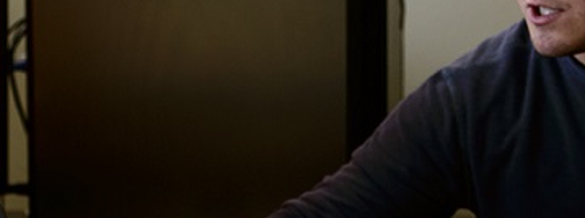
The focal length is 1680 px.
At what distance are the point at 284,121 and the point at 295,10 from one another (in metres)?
0.15

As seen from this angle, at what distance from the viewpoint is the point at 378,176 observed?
6.72 ft

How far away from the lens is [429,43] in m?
2.50

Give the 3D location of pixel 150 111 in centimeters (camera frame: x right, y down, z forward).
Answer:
(-19, 0, 223)

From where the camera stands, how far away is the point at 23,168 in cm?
268

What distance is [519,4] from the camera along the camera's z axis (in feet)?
7.32

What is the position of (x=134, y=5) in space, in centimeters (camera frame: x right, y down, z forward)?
(-20, -13, 220)

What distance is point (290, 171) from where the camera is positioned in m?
2.22

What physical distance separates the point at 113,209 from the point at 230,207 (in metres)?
0.16

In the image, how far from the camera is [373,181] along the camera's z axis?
205 centimetres

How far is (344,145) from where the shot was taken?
2199mm

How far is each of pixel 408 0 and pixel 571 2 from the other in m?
0.54

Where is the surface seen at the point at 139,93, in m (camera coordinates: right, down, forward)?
(-0.20, -0.02, 2.22)

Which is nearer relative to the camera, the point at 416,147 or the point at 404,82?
the point at 416,147

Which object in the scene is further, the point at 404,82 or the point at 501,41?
the point at 404,82

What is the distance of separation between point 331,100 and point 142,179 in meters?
0.28

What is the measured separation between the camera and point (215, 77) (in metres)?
2.20

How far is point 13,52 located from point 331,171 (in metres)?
0.63

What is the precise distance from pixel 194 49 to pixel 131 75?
9cm

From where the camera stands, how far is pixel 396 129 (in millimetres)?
2073
